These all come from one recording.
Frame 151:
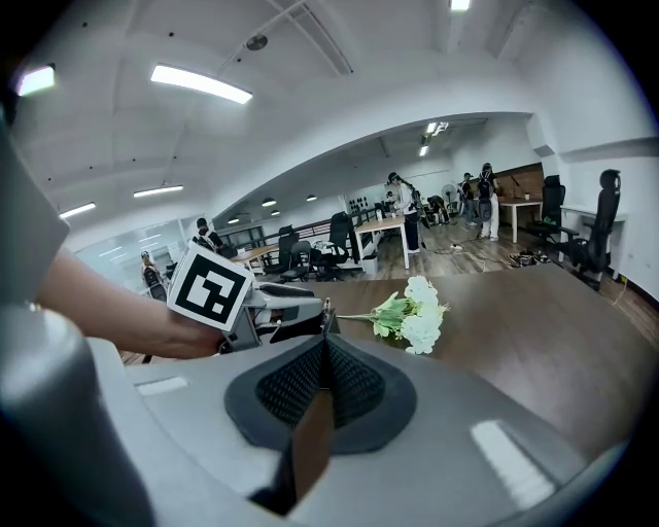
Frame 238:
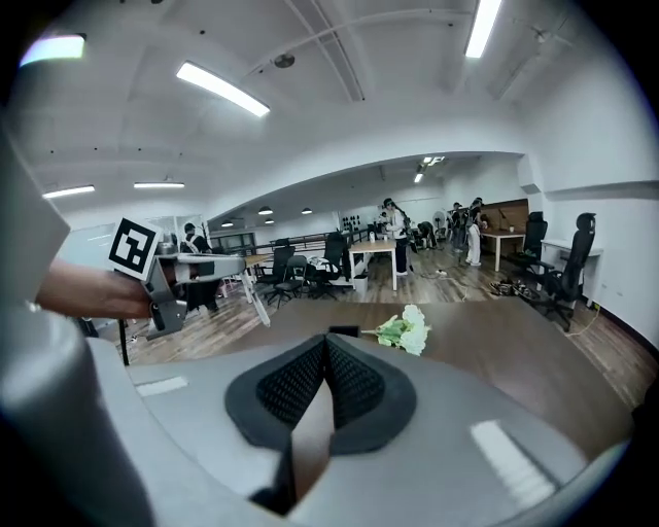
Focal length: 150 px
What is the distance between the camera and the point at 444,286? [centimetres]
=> Maybe 218 centimeters.
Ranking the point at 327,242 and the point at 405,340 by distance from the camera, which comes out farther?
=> It's the point at 327,242.
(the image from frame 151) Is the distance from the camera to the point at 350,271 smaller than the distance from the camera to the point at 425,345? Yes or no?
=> no
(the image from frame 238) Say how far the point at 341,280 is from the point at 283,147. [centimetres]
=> I'd say 297 centimeters.
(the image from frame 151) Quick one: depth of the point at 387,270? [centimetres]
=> Depth: 241 centimeters.
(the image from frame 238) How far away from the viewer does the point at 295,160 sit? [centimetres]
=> Maybe 274 centimeters.
